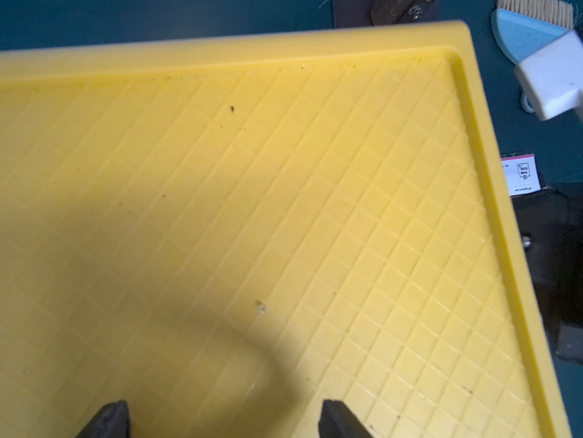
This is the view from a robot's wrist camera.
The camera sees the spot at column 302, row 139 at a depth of 0.119 m.
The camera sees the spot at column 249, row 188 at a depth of 0.110 m.
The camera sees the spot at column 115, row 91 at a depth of 0.099 m.
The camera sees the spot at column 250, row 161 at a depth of 0.111 m.
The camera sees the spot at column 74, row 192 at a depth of 0.089 m.
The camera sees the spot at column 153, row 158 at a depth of 0.100 m.
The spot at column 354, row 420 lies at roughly 0.085 m from the camera.
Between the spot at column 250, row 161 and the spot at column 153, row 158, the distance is 0.034 m.
